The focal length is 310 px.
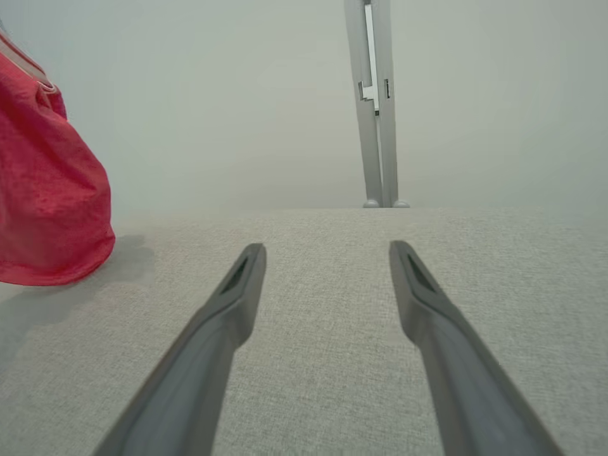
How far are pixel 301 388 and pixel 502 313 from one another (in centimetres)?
15.9

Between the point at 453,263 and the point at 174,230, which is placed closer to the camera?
the point at 453,263

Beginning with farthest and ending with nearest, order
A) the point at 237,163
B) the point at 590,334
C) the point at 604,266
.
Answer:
the point at 237,163
the point at 604,266
the point at 590,334

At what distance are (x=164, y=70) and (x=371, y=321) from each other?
2.653 feet

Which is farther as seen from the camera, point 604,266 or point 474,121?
point 474,121

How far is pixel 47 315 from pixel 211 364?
1.326 ft

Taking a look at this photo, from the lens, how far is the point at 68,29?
81.6 cm

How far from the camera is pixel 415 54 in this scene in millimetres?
564

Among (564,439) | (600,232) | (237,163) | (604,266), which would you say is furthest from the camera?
(237,163)

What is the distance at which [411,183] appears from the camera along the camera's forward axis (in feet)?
2.267

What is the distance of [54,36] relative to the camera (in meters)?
0.845

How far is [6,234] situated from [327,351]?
352mm

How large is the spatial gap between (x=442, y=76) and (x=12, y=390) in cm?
72.8

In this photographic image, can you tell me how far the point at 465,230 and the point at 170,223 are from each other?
43.8cm

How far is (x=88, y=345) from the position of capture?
0.300 m

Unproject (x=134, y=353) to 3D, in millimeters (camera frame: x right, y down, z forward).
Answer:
(-147, 109, 276)

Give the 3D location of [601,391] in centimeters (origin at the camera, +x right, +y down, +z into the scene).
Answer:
(17.5, 9.6, 17.0)

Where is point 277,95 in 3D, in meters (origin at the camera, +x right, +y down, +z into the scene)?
(-0.059, -0.298, 0.708)

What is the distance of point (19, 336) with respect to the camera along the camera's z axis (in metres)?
0.338

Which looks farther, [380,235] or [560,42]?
[560,42]

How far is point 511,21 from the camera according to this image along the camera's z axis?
0.489 metres

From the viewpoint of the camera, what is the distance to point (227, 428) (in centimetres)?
20.3

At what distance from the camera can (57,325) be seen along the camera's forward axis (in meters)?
0.337
